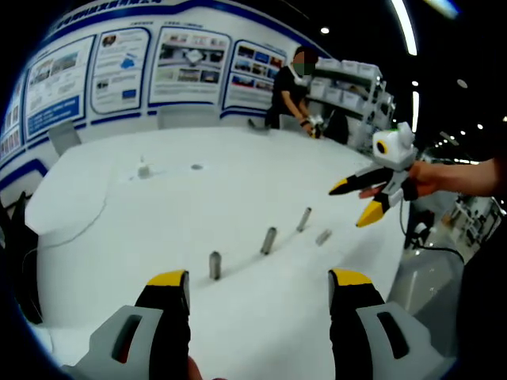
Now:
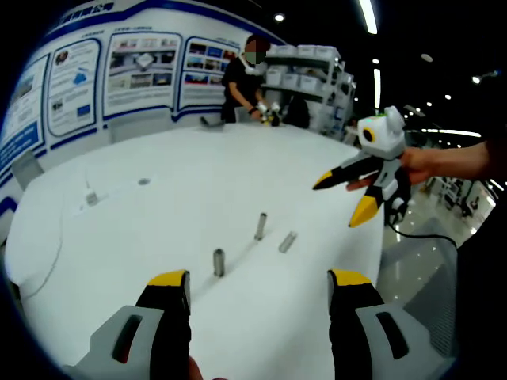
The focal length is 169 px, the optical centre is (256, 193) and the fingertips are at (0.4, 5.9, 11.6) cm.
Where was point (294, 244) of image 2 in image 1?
[327, 240]
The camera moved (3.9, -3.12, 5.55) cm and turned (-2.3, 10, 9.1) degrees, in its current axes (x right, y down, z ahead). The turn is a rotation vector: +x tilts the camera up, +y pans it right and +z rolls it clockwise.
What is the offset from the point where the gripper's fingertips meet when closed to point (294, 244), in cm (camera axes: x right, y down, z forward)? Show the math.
Match in image 1: (327, 240)
Lens distortion: small
With the camera's turn undone = (327, 240) rotated by (2.3, -10, -9.1) degrees = (299, 222)
Disparity in y = 222 - 244 = -22 px
Pixels from centre = 222 - 193 = 29 px
Depth = (focal length * move down - pixels from centre * move ahead) / disparity = (169 * (-3.12) - 29 * 5.55) / (-22) = (-527.28 - 160.95) / (-22) = -688.23 / (-22) = 31.3 cm
Right of the camera ~ 7.4 cm
Down from the camera ~ 10.0 cm
Offset = (right, down, depth) - fingertips = (7.4, 10.0, 31.3) - (0.4, 5.9, 11.6) = (7.0, 4.1, 19.7) cm
Is that point where the fingertips would close? no
